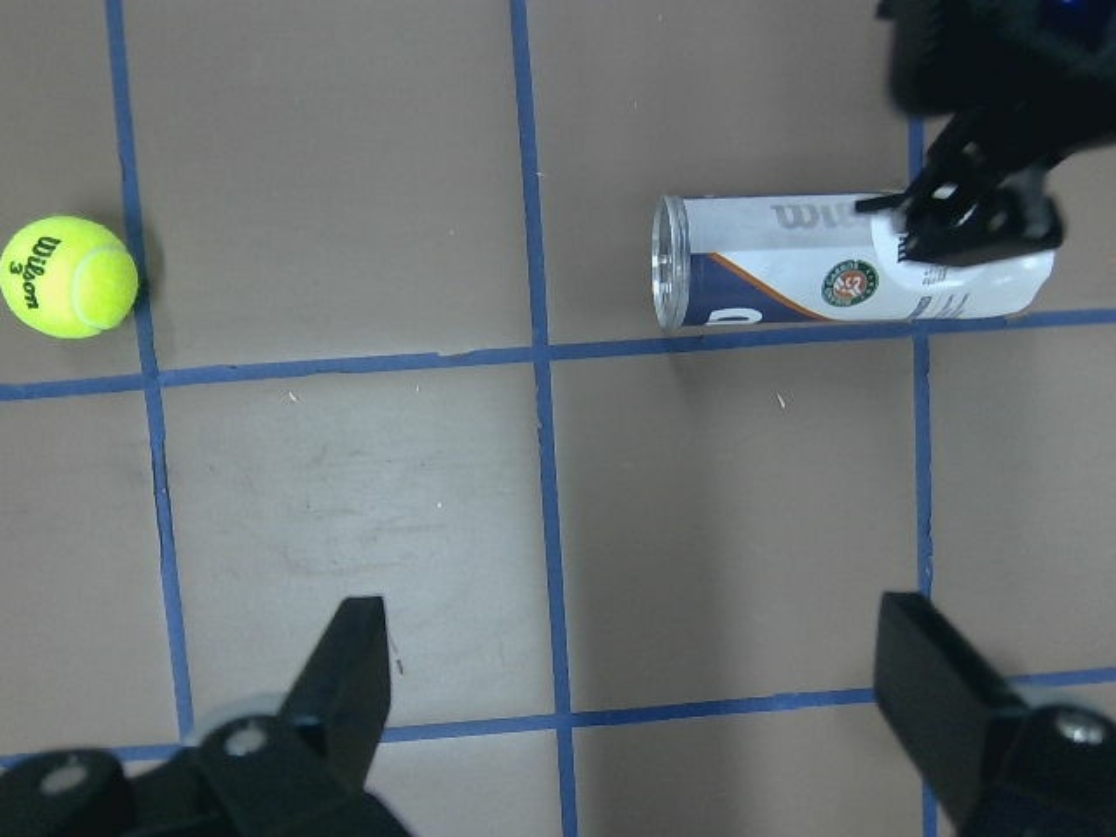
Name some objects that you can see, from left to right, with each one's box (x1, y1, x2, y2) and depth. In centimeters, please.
1. yellow tennis ball: [0, 216, 138, 338], 43.0 cm
2. white tennis ball can: [650, 194, 1053, 330], 43.2 cm

